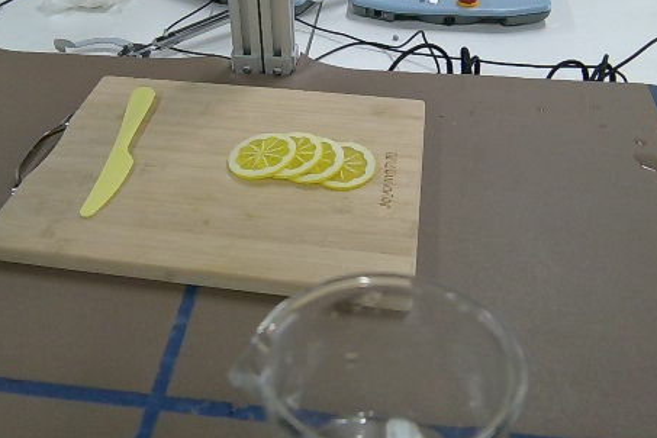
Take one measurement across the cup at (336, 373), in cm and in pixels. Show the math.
Actual size ≈ 18.8 cm
Edge pixels: (229, 373), (525, 373)
Size in the image = 525 − 229 = 296 px
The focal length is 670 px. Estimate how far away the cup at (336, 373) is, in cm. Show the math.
Depth = focal length × actual size / size in the image = 670 × 18.8 / 296 = 42.6 cm
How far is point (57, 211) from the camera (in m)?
0.53
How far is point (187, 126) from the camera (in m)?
0.62
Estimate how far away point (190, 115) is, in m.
0.63
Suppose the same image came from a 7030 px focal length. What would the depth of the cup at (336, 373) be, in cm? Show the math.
Depth = focal length × actual size / size in the image = 7030 × 18.8 / 296 = 446.5 cm
